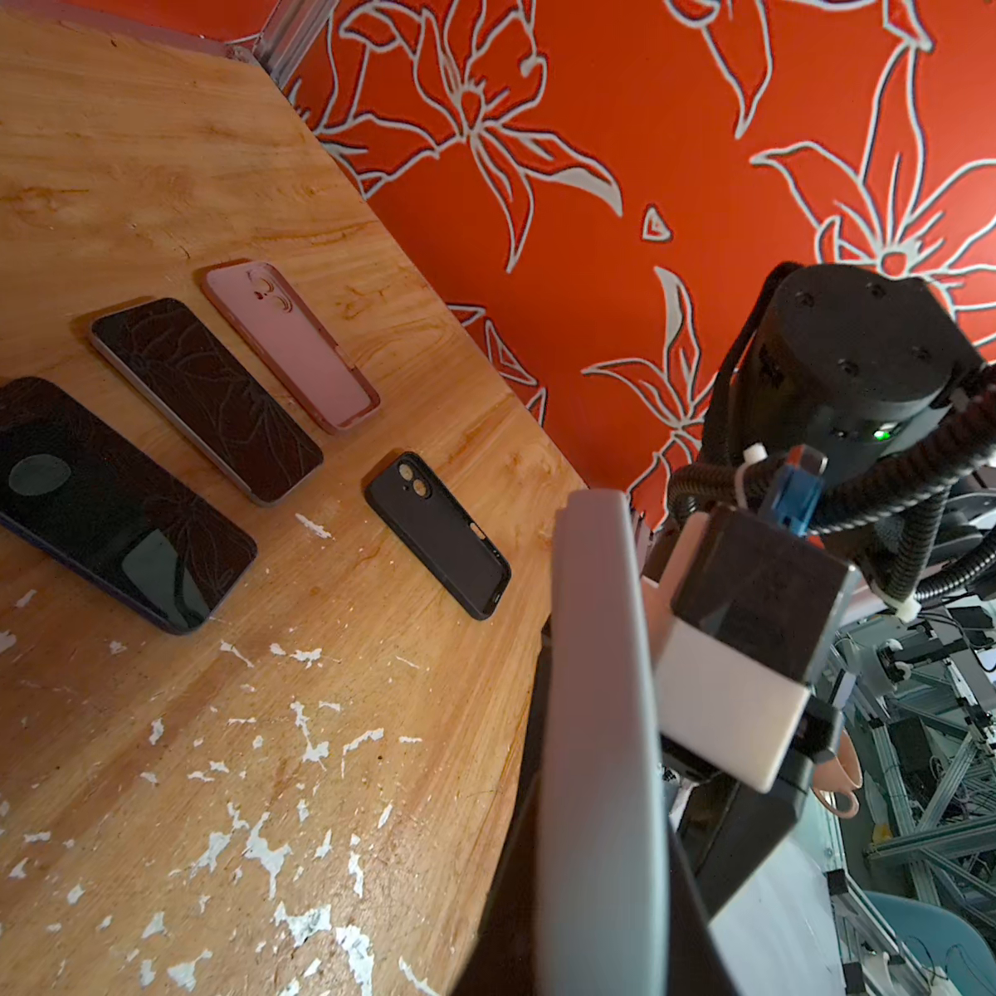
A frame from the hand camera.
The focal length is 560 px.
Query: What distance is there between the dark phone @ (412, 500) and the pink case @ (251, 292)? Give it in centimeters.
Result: Somewhere around 20.5cm.
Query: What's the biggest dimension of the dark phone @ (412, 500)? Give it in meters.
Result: Roughly 0.151m.
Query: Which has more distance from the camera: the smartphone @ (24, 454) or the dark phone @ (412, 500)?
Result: My answer is the dark phone.
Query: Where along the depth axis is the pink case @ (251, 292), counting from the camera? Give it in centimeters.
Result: Depth: 45.9cm.
